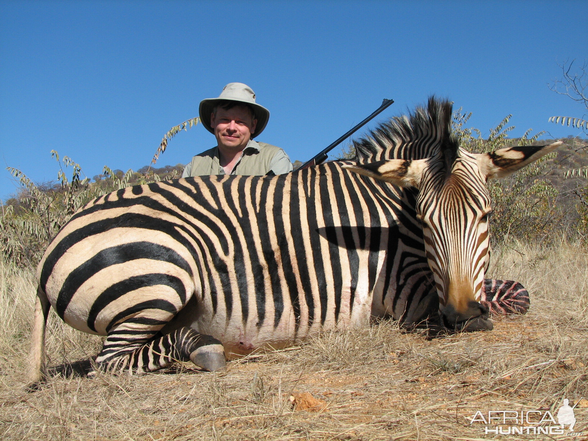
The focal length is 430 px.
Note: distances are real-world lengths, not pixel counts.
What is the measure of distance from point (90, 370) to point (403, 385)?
98.0 inches

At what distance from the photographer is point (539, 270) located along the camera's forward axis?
557 centimetres

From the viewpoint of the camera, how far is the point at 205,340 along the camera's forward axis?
10.2ft

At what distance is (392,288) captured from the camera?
353 cm

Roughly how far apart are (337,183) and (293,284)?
1.01 m

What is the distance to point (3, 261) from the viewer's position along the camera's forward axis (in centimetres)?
702

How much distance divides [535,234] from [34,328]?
28.1 feet

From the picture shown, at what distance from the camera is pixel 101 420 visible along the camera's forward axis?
230 cm

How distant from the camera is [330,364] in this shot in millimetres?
2951

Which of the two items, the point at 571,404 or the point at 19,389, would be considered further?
the point at 19,389

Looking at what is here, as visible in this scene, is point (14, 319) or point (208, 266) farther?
point (14, 319)

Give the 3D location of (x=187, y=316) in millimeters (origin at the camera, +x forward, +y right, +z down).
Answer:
(3434, -847, 761)

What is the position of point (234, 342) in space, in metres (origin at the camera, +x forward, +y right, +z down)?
(3.50, -0.48, 0.99)

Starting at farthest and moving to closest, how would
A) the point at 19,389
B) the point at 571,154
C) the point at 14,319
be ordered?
1. the point at 571,154
2. the point at 14,319
3. the point at 19,389

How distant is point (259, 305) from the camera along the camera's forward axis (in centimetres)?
341

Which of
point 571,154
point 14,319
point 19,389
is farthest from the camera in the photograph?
point 571,154

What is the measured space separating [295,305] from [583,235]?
6.82 m

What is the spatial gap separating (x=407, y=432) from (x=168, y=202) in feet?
8.15

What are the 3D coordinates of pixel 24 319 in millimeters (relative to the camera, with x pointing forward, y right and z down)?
(4891, -3040, 1113)

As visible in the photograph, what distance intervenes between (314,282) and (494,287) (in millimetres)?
1685

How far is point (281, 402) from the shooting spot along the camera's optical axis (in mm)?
2223

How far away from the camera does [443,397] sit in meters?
2.25
